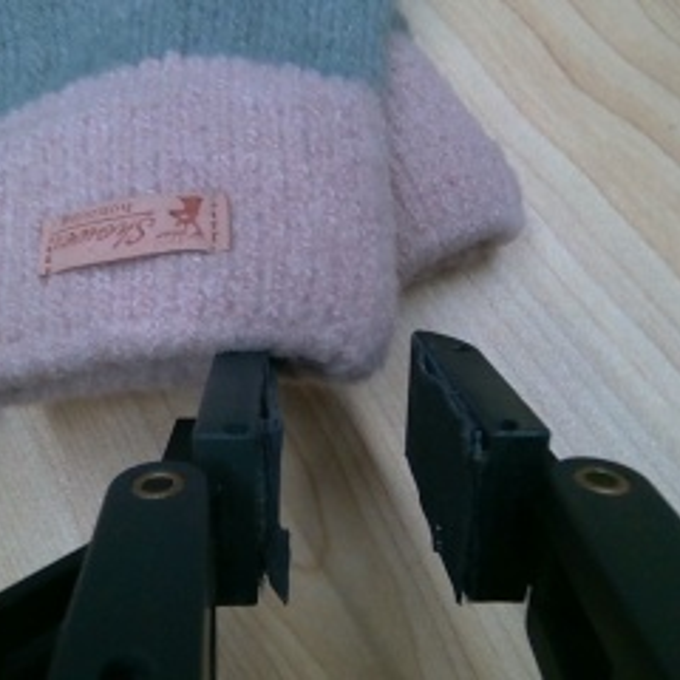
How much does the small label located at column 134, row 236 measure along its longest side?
3.4 cm
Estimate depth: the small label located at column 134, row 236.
10.7 cm
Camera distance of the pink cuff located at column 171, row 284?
10.5 cm
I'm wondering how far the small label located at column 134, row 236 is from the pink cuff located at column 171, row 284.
1.1 cm
